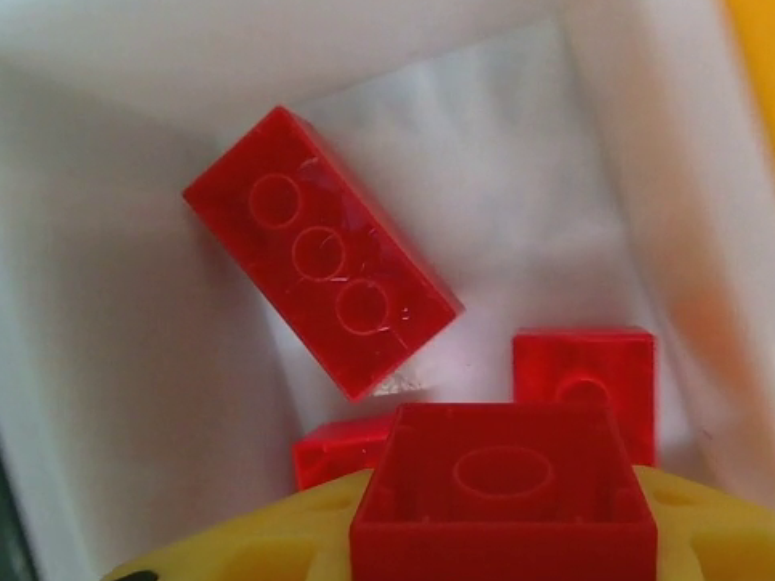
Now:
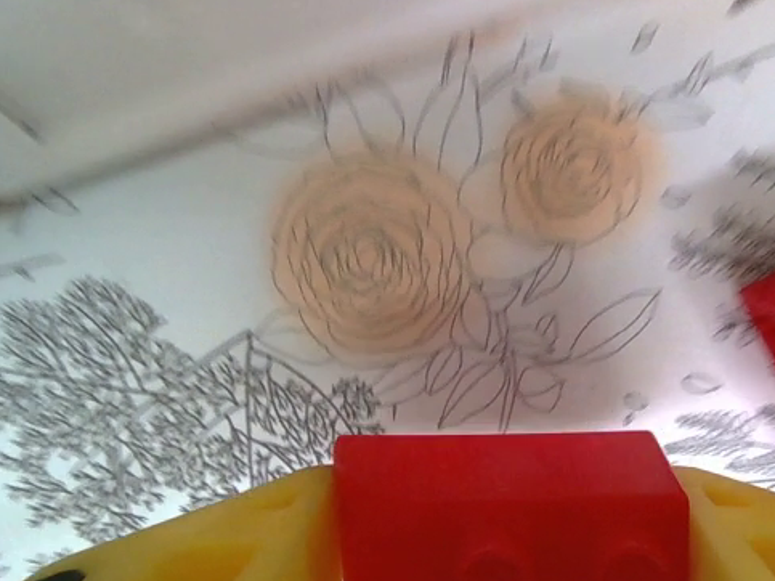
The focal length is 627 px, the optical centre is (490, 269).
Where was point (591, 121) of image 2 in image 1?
out of view
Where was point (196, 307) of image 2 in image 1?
out of view
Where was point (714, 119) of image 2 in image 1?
out of view
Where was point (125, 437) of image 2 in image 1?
out of view
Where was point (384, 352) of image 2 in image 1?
out of view
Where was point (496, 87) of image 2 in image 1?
out of view
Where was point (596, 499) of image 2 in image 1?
moved
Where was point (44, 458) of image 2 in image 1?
out of view
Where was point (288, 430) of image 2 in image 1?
out of view
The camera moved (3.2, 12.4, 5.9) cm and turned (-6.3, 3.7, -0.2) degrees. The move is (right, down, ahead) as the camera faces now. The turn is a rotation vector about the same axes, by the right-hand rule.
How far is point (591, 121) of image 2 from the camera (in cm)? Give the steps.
Same point in image 1: out of view, so can't triangulate
Estimated depth: about 11.7 cm
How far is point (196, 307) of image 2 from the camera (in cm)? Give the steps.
Same point in image 1: out of view, so can't triangulate
Estimated depth: about 12.4 cm
